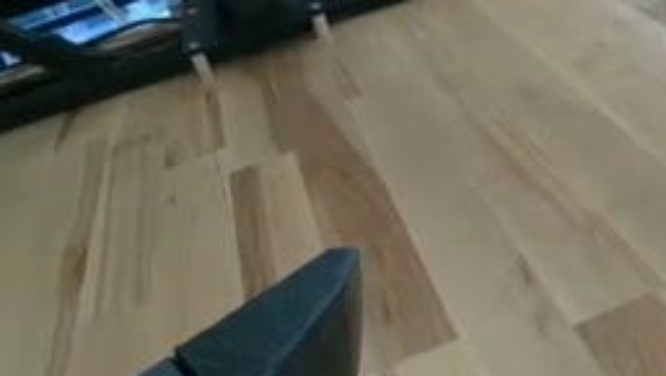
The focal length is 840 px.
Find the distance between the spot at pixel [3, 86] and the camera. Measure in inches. Somewhere near 31.8 inches.
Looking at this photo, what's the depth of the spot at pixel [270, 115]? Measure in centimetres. Somewhere near 62.2 centimetres.
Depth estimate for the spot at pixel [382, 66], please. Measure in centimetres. That's 64.2 centimetres.
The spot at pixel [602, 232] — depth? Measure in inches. Close to 15.3 inches.
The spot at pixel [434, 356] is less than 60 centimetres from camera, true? Yes
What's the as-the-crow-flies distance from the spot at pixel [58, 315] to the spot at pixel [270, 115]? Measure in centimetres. Just about 21.3 centimetres.
